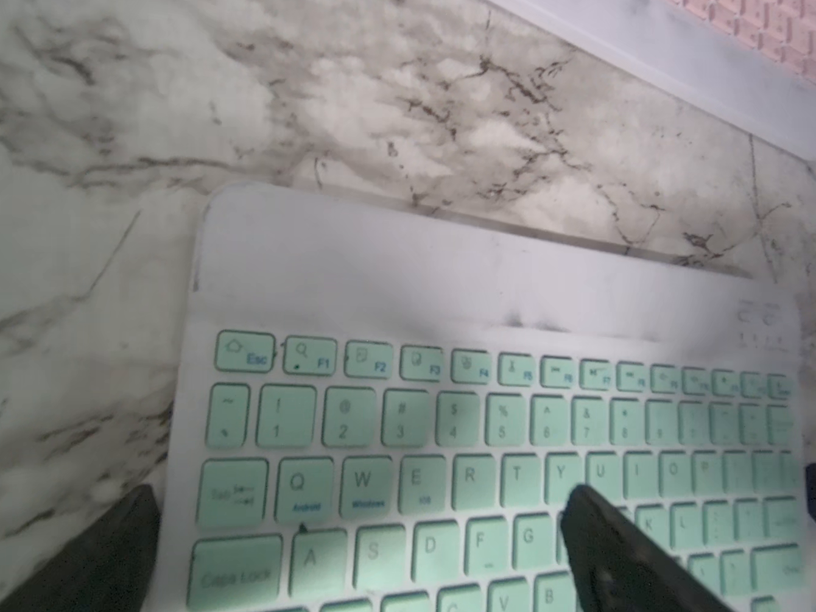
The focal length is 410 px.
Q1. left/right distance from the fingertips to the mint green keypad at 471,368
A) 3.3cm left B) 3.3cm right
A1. B)

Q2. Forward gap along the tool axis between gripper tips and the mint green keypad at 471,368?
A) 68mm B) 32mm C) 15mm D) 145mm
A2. B)

